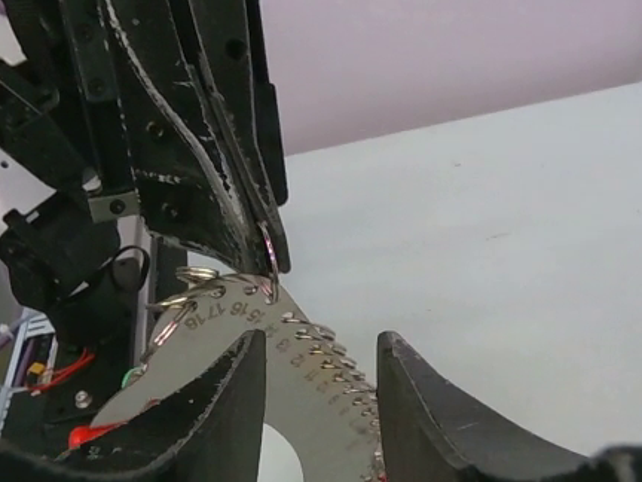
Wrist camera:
Prompt: Which one is more in the foreground, the spot at x=555, y=307 or the spot at x=446, y=403?
Response: the spot at x=446, y=403

Prompt: How far back from the lens is the spot at x=510, y=397? No need to be exact.
Response: 0.43 m

Prompt: If I'm looking through this camera, how far away is the spot at x=189, y=476? No need to be exact.
Response: 0.07 m

Prompt: Quick sanity check: the spot at x=214, y=131 more than 0.1 m out from the camera? True or false?
Response: true

Prompt: Work out whether the spot at x=538, y=458 or the spot at x=113, y=252 is the more distant one.
Response: the spot at x=113, y=252

Prompt: In three-dimensional space, how far apart are the spot at x=510, y=397 and the spot at x=113, y=252? No need to be exact.
Response: 0.34 m

Prompt: Let me check the distance from the spot at x=214, y=131 to the spot at x=446, y=403. No need to be exact.
Response: 0.13 m

